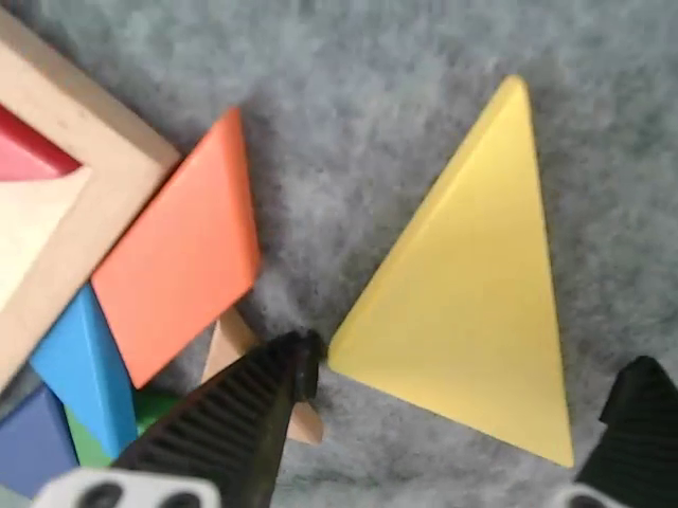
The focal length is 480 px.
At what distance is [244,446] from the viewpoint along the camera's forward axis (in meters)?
0.085

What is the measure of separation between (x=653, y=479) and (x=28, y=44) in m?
0.125

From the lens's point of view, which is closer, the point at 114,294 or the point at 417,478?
the point at 114,294

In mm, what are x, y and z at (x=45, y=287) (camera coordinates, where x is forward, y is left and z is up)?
(100, 64, -7)

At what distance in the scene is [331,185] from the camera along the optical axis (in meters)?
0.090

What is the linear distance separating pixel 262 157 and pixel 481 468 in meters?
0.103

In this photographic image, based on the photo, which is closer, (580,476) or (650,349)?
(580,476)

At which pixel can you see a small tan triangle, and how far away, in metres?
(230, 345), 0.110 metres

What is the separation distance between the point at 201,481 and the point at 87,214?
0.173 ft

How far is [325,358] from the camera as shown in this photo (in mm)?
117

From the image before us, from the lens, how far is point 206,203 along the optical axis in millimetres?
86

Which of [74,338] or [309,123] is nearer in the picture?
[309,123]

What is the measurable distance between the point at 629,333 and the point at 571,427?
1.29 inches

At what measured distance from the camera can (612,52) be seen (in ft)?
0.238

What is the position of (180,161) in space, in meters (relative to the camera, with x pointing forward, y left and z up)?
(0.091, 0.032, 0.018)

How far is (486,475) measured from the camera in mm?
134

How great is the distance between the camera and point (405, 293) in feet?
0.316

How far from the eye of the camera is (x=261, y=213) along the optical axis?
9.6 cm

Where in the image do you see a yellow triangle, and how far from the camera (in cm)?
(466, 307), 9.7 cm
